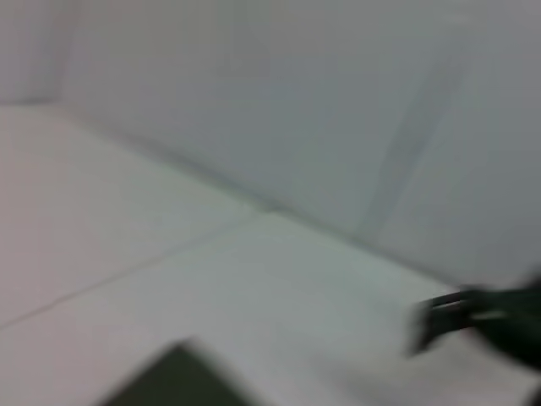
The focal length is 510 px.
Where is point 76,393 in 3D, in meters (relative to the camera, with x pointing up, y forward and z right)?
(-0.144, 0.400, -0.145)

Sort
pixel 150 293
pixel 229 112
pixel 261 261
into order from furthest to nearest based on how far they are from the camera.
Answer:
pixel 229 112 > pixel 261 261 > pixel 150 293

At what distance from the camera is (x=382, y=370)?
1.791ft

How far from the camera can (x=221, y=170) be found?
100.2 cm

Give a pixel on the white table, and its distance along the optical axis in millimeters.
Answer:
[254,288], 628 millimeters

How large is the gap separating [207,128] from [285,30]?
23.9 centimetres

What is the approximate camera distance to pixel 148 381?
429 millimetres

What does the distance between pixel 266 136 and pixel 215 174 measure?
0.409 ft

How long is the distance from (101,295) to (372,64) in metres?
0.561

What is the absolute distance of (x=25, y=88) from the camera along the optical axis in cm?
104.6

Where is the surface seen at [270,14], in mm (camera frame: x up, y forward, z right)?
(335, 904, 9)

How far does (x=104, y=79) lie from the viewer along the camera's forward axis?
1099 mm

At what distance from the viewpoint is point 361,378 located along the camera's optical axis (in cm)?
52.1

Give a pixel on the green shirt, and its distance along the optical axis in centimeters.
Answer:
(169,381), 43.4 centimeters

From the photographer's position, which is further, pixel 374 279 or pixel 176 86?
pixel 176 86

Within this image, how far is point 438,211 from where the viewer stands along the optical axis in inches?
32.70

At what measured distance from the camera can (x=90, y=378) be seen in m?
0.419

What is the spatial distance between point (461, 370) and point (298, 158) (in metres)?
0.463

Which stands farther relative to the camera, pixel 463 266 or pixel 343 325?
pixel 463 266
